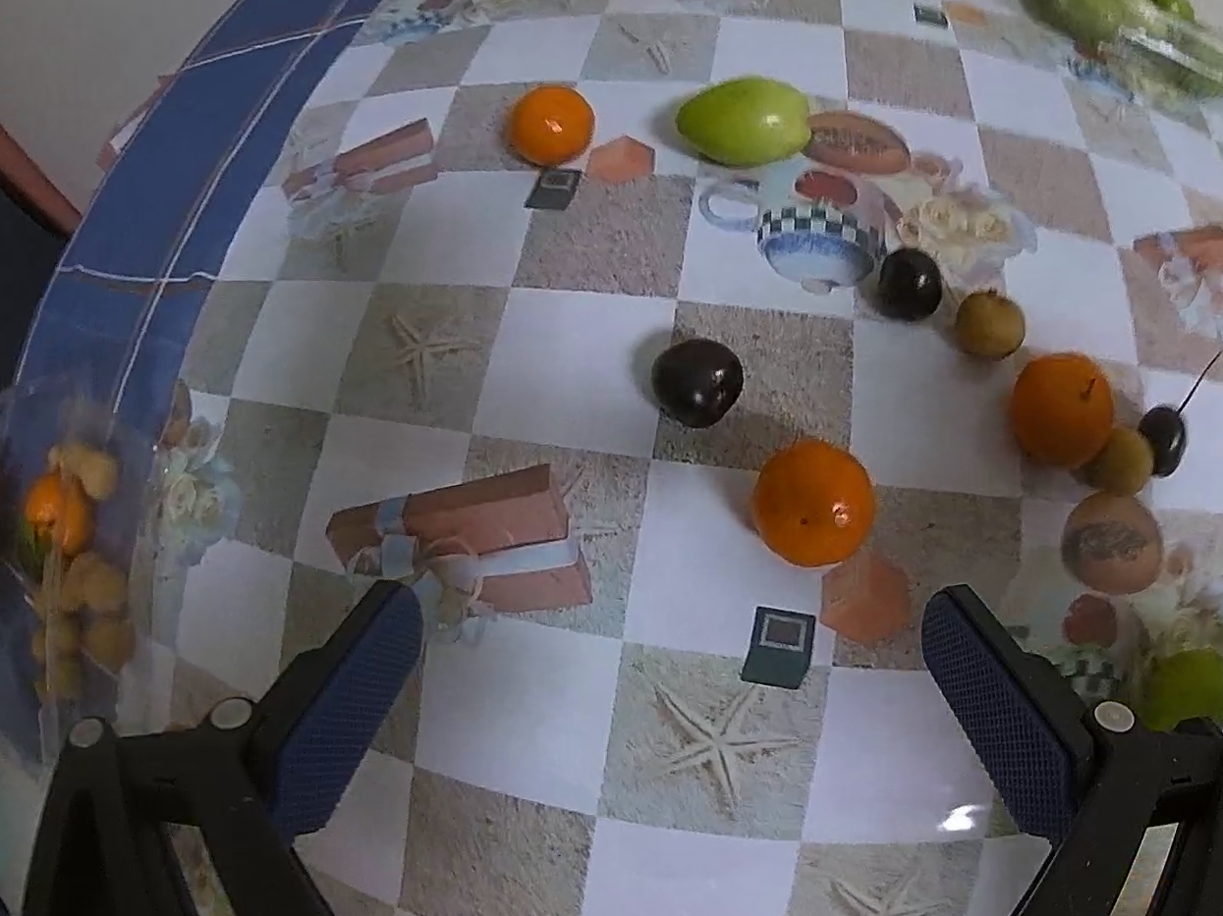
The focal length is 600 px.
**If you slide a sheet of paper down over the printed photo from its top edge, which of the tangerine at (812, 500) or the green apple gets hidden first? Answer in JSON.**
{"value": "the green apple"}

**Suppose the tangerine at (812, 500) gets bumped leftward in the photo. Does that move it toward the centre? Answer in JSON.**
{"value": "yes"}

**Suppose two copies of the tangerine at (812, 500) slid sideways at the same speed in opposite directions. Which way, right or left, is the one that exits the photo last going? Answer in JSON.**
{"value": "left"}

